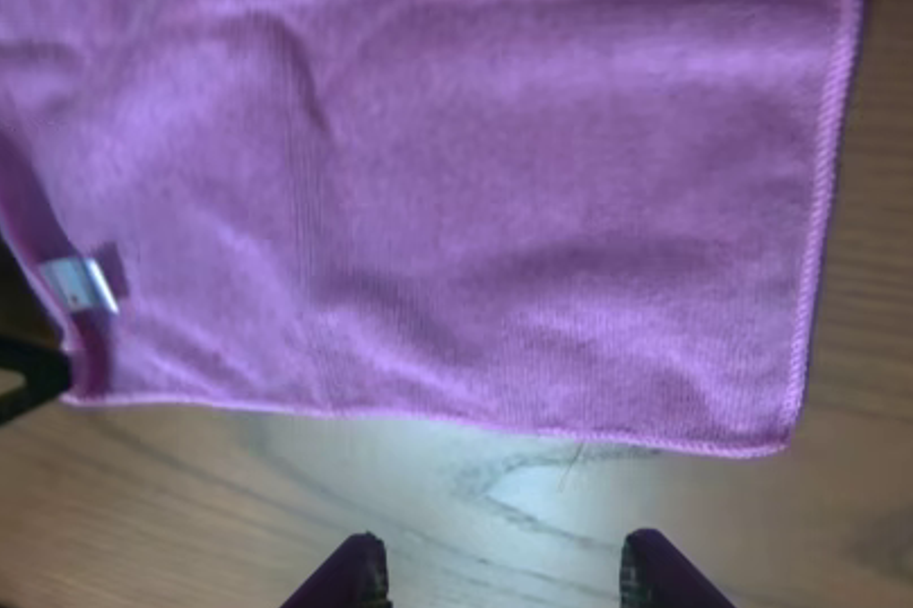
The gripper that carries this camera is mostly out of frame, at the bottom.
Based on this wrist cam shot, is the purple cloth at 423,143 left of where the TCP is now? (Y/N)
Y
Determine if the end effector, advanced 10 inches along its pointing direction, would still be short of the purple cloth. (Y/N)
N
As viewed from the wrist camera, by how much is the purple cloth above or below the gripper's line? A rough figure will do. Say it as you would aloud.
one inch up
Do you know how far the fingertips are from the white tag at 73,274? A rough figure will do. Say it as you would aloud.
ten inches
